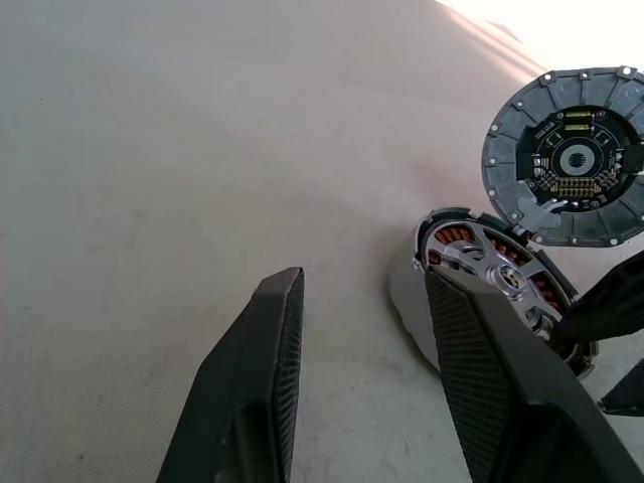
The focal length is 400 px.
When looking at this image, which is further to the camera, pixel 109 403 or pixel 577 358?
pixel 577 358

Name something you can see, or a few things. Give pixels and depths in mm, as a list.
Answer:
- spoked rotor [487,264]: 200 mm
- silver spoked lid [503,277]: 195 mm

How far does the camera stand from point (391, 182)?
25.7cm

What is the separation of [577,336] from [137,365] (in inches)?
6.80

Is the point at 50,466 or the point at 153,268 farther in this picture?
the point at 153,268

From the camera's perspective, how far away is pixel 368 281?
7.59 inches

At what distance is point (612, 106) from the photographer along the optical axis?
17.0 centimetres

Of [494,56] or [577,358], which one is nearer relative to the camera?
[577,358]

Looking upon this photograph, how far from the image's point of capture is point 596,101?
173 mm

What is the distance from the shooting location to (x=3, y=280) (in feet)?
0.423

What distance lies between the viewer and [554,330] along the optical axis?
0.178 metres

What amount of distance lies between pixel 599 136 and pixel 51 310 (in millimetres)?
230

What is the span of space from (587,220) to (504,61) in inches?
19.40

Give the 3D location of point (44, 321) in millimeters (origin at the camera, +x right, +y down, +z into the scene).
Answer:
(-89, 25, 125)

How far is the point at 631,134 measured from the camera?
0.560 ft

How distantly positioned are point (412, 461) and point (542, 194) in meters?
0.136

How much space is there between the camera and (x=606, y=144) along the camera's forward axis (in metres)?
0.176

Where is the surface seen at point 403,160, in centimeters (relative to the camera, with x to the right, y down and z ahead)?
(5.7, -5.9, 28.1)
